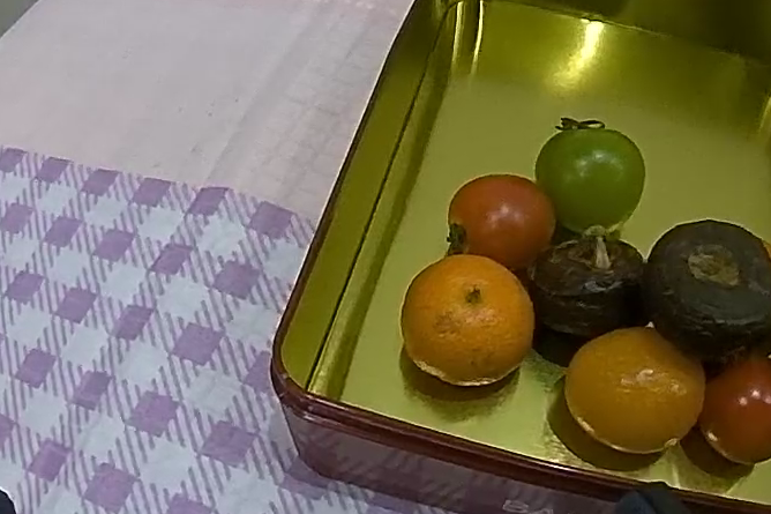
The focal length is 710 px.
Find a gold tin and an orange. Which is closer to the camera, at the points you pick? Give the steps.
Gold tin: at (725, 68), depth: about 27.5 cm
Orange: at (469, 323), depth: about 19.0 cm
Comparison: 19.0 < 27.5
Closer: orange
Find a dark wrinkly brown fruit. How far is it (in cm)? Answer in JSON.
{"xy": [584, 287], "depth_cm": 19.1}
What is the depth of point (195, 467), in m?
0.202
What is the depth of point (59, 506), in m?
0.200
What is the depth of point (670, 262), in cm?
16.9
